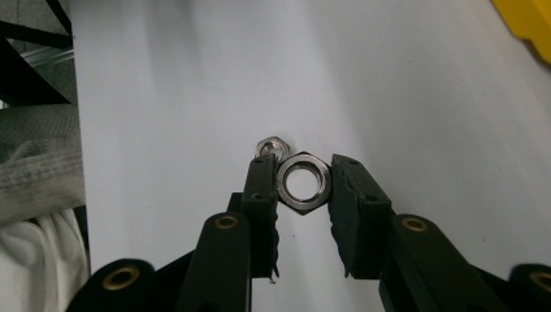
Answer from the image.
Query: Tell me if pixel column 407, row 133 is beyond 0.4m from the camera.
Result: no
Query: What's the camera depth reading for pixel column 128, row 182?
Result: Around 0.193m.
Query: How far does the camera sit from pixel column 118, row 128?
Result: I'd estimate 0.207m.
